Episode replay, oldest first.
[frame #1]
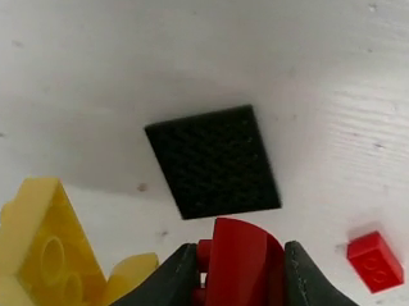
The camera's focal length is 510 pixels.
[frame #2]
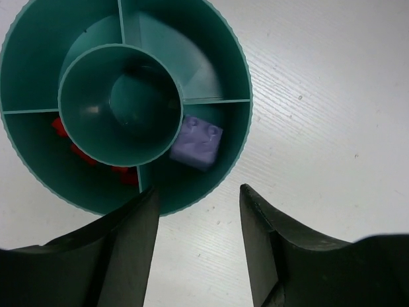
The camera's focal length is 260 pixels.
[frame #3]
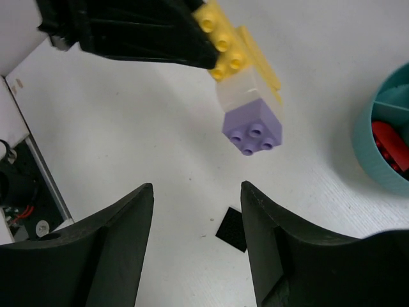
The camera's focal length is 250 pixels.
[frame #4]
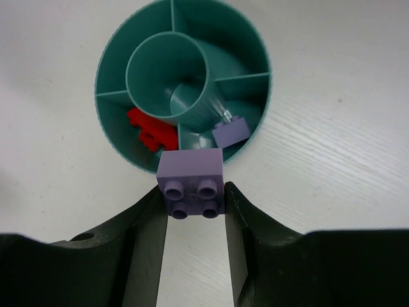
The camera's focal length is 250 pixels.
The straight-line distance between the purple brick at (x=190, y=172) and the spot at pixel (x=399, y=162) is 9.4 inches.
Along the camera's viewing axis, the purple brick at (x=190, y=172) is 4.8 inches out.
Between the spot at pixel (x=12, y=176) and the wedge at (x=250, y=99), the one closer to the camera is the wedge at (x=250, y=99).
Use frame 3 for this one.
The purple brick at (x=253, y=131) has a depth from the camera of 6.9 inches.
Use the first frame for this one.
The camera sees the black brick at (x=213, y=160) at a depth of 8.4 inches.
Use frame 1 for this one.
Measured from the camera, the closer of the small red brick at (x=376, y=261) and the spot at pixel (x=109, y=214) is the small red brick at (x=376, y=261).
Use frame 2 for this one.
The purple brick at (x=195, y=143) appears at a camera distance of 7.7 inches.
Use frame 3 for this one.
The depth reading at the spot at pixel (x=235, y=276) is 13.8 inches.
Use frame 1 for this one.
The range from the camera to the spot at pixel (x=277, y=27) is 7.2 inches.
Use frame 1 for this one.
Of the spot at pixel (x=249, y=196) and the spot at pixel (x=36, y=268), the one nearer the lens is the spot at pixel (x=36, y=268).
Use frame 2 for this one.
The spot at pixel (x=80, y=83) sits 5.7 inches from the camera.
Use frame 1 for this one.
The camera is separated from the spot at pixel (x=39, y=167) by 9.7 inches.
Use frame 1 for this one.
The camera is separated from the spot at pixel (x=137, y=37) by 7.9 inches.
